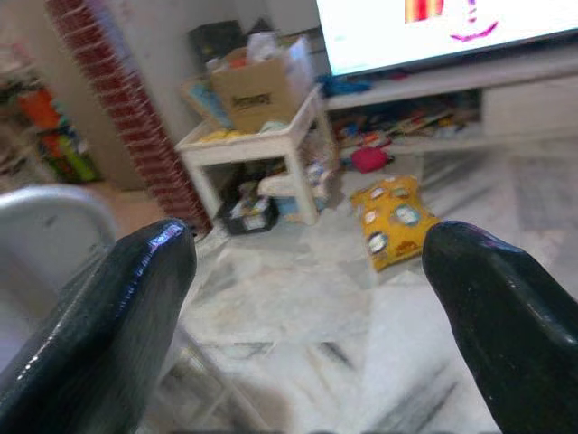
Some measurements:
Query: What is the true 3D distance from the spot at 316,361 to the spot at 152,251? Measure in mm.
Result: 965
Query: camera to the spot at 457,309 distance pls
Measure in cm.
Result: 8.5
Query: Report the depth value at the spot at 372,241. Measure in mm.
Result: 1160
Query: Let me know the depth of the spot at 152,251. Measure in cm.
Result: 7.4
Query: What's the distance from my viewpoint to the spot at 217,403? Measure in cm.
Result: 83.0
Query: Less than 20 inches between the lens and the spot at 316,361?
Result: No.
